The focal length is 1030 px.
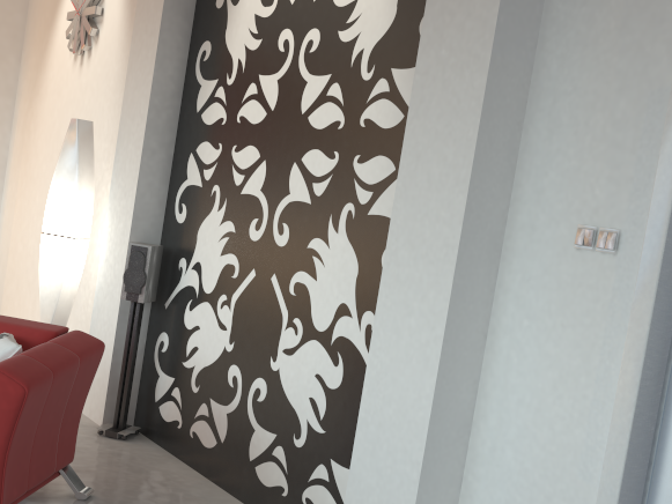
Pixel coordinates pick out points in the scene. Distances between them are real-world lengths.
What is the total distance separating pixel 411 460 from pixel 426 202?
92cm

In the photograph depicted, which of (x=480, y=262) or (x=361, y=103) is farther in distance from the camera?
(x=361, y=103)

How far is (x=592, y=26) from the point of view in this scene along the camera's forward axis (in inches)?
136

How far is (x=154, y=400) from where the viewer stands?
583cm

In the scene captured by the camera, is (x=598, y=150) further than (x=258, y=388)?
No

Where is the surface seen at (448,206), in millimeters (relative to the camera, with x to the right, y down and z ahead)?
(389, -159, 3632)

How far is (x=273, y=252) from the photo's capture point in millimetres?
4932

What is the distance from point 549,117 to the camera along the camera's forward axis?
11.7 feet

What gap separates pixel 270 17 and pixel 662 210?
2668 millimetres

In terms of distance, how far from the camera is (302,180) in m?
4.79

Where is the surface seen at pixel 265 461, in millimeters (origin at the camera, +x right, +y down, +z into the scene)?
(-332, 986, 4790)

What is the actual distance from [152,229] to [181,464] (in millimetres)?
1393

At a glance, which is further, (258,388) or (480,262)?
(258,388)

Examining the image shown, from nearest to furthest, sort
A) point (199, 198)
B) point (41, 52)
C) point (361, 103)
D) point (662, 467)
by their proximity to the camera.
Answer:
point (662, 467)
point (361, 103)
point (199, 198)
point (41, 52)

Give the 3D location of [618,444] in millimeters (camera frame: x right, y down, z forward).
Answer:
(847, 581, 3157)

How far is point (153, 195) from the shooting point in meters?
5.92

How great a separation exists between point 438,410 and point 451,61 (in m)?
1.24

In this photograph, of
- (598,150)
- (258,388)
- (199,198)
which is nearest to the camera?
(598,150)

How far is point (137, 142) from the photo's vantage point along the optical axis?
19.4 feet

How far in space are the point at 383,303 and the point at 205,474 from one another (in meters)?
1.88

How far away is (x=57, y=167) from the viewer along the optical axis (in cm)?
622

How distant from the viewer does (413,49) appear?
421cm

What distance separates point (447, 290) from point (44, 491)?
218cm
